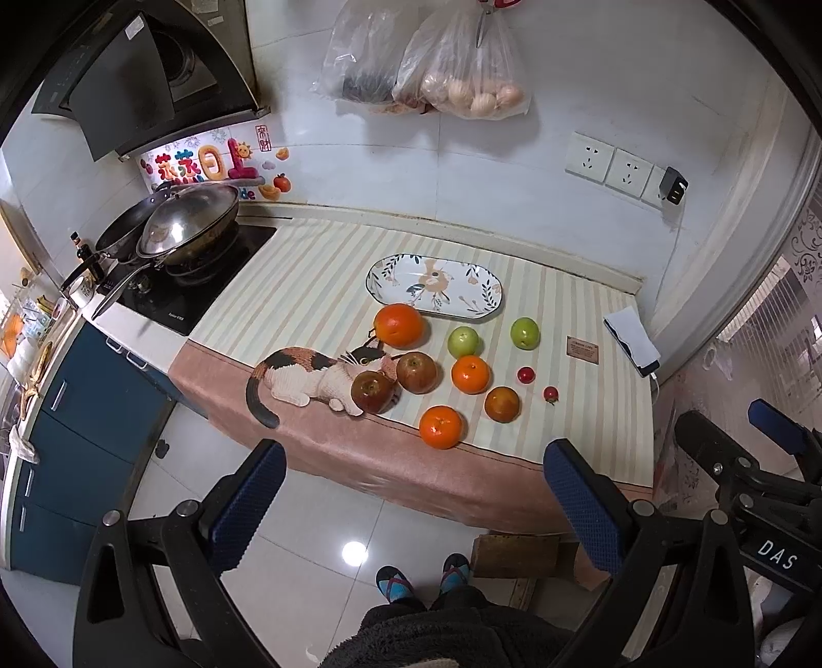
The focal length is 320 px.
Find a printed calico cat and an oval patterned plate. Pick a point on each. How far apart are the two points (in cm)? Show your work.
Printed calico cat: at (298, 376), depth ≈ 53.0 cm
Oval patterned plate: at (437, 286), depth ≈ 64.7 cm
Difference across the image ≈ 31.1 cm
Depth difference = 64.7 − 53.0 = 11.7 cm
Straight-line distance = √(difference across the image² + depth difference²) = √(31.1² + 11.7²) = 33.2 cm
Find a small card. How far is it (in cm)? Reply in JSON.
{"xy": [586, 351], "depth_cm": 56.4}
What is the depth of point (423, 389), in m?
0.494
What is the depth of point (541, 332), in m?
0.589
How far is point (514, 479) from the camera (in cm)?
43.1
